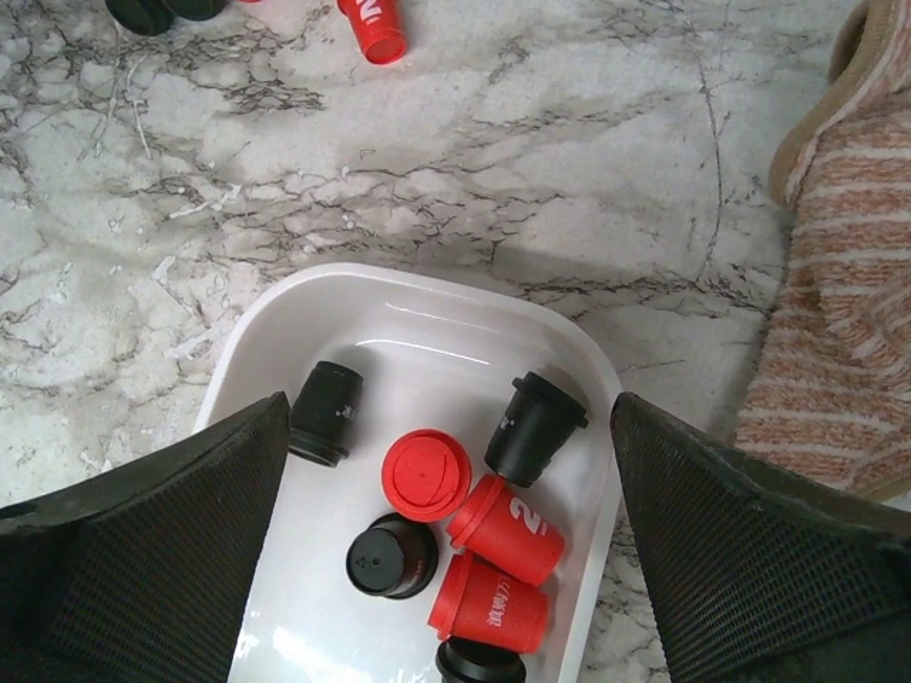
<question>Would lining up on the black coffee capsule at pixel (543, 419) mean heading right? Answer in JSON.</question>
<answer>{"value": true}</answer>
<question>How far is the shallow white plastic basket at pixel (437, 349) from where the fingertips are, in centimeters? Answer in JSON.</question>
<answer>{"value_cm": 12.2}</answer>
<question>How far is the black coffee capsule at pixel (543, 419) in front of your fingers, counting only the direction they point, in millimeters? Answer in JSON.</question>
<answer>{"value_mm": 40}</answer>
